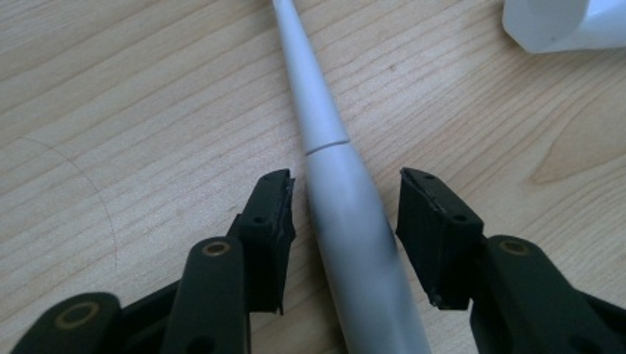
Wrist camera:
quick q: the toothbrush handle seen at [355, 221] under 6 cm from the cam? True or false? False.
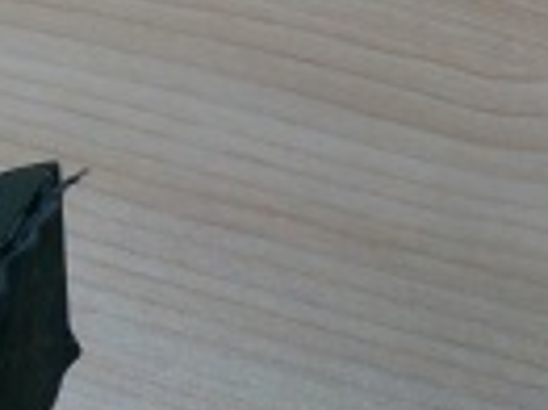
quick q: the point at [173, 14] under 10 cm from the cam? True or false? False.
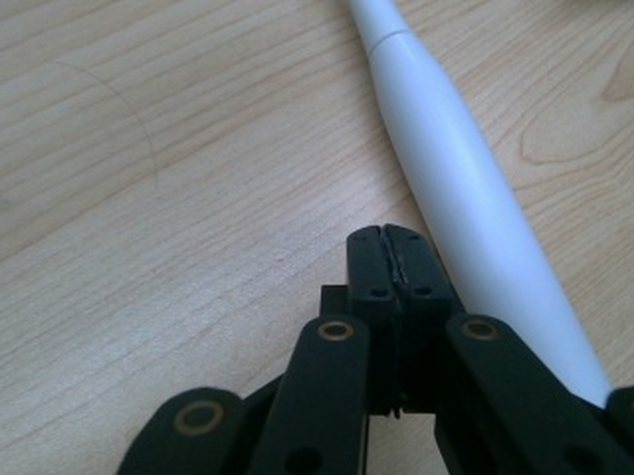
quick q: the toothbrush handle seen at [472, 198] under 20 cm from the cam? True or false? True.
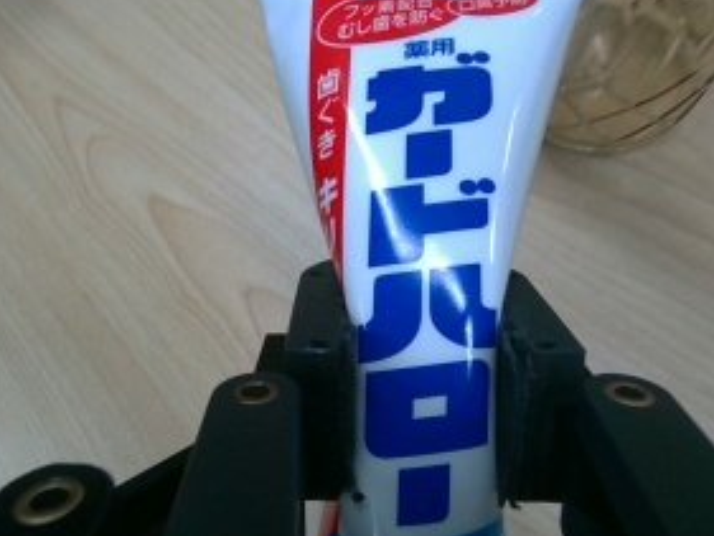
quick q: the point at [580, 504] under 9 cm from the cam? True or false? True.
